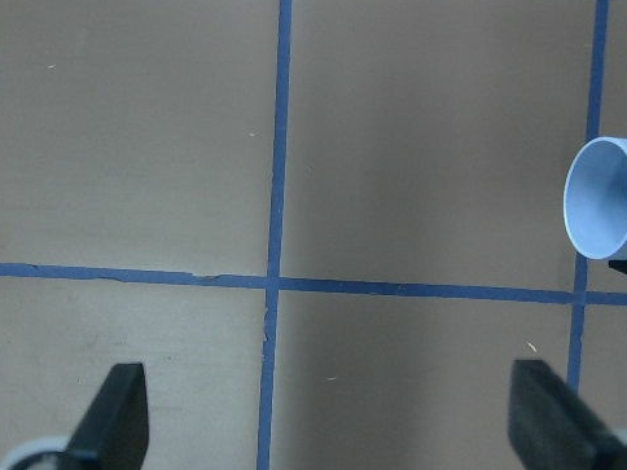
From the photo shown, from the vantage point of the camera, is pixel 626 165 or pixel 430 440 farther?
pixel 430 440

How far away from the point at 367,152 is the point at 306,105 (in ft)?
0.194

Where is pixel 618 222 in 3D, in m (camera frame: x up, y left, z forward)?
(0.008, -0.192, 0.392)

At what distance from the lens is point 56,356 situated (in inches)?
18.55

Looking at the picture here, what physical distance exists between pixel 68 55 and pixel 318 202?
0.736 feet

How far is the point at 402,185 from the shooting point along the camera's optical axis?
47.1 cm

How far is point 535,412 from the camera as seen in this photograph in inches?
5.19

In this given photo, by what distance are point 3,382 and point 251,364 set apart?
19.9 centimetres

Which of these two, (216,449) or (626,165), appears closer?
(626,165)

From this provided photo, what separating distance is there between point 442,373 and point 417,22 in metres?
0.271

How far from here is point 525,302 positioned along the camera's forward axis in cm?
47.8

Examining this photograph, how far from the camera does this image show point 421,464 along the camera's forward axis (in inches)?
19.04

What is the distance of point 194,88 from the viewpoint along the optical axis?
462 millimetres

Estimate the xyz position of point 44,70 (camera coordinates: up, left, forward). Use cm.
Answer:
(12.7, 20.8, 45.8)

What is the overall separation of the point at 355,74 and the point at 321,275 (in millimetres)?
157

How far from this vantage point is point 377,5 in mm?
462

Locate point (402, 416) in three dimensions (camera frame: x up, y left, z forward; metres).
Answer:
(-0.142, -0.069, 0.481)

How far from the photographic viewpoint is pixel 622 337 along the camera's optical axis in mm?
482

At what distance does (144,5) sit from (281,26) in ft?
0.350

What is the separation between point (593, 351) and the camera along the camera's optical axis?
1.581 feet
